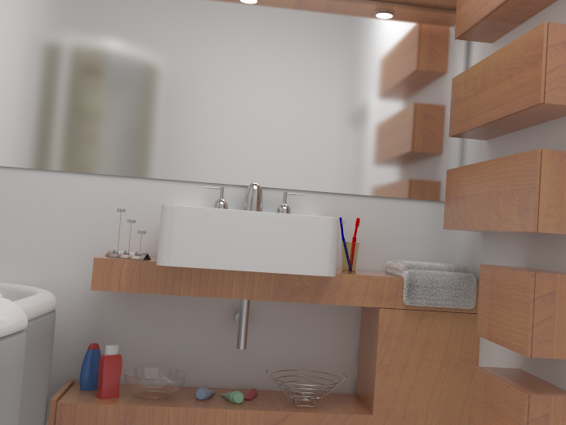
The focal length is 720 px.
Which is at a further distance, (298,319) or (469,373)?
(298,319)

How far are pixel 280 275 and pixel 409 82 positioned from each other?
3.60ft

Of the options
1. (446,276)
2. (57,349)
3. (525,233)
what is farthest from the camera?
(57,349)

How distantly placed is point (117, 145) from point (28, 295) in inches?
28.2

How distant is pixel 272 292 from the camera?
2825 millimetres

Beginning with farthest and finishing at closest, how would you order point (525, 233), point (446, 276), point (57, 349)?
point (57, 349) > point (446, 276) > point (525, 233)

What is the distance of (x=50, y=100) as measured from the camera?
3.11m

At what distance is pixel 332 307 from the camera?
3207 millimetres

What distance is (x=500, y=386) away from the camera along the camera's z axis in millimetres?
2259

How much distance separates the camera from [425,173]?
3244 mm

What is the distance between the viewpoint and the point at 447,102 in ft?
10.7

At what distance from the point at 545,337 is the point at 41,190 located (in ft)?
6.90

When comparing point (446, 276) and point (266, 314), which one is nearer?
point (446, 276)

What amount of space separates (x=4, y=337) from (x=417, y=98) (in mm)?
2141

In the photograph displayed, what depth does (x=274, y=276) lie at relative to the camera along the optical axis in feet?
9.27

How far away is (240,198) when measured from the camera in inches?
125

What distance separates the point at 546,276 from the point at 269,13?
1.75 meters

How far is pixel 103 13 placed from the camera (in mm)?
3129

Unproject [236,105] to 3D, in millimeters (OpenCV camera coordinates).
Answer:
(-204, -472, 3174)

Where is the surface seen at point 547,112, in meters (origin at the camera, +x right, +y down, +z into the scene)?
(0.83, -0.31, 2.23)

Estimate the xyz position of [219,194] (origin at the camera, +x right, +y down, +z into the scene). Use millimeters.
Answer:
(-276, -77, 3171)

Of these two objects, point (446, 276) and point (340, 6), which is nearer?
point (446, 276)

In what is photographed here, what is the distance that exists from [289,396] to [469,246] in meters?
0.98
